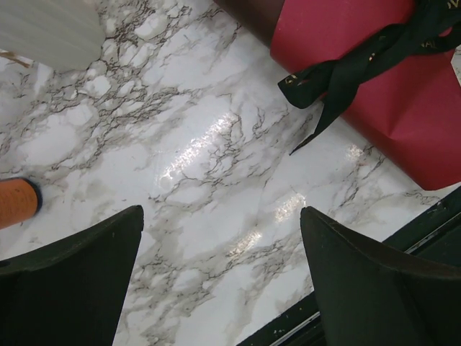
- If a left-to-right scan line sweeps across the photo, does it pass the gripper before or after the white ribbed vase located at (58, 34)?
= after
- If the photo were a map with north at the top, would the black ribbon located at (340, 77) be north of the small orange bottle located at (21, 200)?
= yes
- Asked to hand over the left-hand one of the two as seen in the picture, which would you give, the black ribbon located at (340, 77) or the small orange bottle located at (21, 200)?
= the small orange bottle
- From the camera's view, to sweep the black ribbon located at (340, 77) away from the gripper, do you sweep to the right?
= yes
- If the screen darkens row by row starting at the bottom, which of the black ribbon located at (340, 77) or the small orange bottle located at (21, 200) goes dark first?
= the small orange bottle
